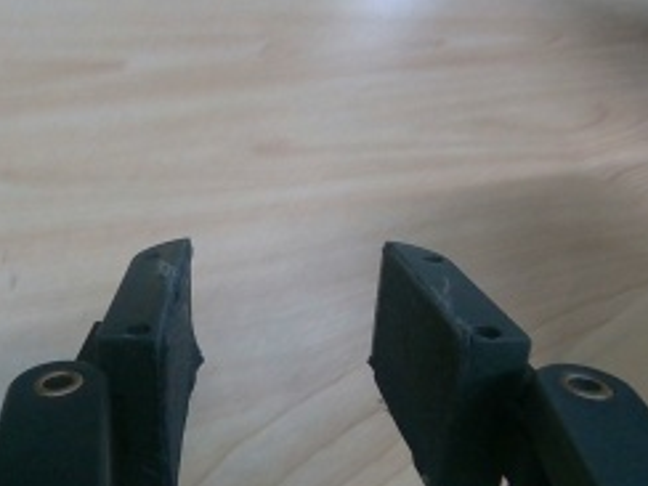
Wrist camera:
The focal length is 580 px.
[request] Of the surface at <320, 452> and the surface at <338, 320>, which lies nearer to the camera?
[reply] the surface at <320, 452>
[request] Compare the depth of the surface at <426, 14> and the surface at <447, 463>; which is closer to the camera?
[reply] the surface at <447, 463>
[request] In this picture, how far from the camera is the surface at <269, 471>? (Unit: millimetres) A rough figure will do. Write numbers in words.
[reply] one hundred forty-nine millimetres
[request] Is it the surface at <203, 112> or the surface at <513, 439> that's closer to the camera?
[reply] the surface at <513, 439>
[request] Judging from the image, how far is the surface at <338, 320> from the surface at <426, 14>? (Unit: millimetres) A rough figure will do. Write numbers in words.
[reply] two hundred seventeen millimetres
